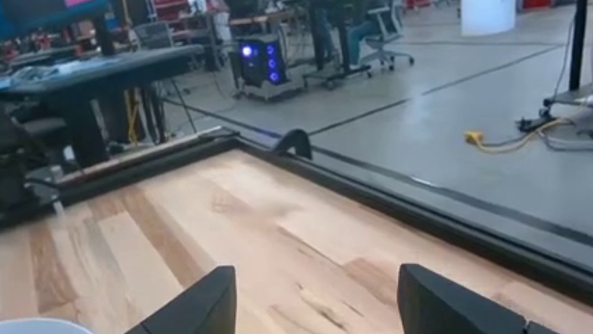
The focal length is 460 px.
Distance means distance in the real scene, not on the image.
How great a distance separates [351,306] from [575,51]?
10.991 feet

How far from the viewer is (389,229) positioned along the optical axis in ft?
1.563

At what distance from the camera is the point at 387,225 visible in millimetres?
483

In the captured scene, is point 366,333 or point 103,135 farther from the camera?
point 103,135

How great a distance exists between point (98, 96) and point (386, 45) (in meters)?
5.327

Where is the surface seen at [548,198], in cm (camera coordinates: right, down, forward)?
(118.4, 15.1, 217.8)

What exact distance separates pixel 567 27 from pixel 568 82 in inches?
108.93

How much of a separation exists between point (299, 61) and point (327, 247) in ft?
16.546

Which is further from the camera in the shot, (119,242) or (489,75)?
(489,75)

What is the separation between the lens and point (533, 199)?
2.185 m

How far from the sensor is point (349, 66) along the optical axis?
201.61 inches

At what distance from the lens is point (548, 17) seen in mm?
6066

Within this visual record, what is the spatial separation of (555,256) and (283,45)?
16.012 ft

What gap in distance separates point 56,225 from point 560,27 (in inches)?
244.07

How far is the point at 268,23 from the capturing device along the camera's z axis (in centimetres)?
504.5

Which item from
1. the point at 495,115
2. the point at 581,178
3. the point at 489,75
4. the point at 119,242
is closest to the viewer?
the point at 119,242

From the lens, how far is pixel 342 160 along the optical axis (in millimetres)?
3029

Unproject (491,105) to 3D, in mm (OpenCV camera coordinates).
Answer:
(1469, -456, 3545)

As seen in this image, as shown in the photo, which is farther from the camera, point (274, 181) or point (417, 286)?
point (274, 181)

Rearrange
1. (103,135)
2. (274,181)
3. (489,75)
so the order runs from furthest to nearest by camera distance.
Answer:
(489,75) → (103,135) → (274,181)

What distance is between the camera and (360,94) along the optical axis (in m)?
4.482

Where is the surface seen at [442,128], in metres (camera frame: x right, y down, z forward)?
(1.024, -0.267, 3.287)

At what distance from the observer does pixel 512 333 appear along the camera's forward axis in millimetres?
69
